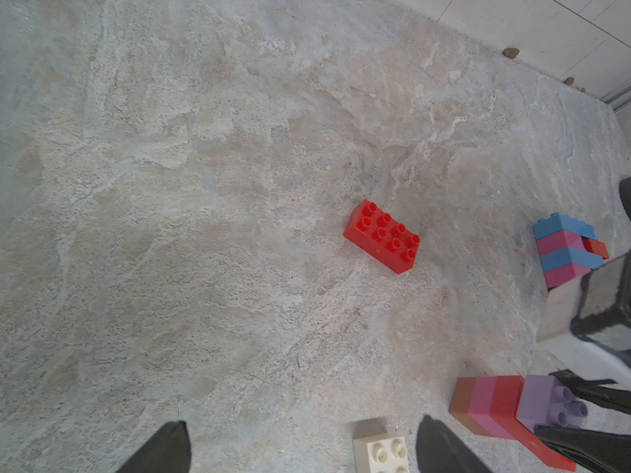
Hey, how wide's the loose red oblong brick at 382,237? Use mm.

35 millimetres

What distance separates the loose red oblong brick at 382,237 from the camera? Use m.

0.260 metres

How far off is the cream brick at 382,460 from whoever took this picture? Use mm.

211 millimetres

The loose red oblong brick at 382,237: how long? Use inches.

2.5 inches

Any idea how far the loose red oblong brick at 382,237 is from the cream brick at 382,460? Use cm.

14.9 centimetres

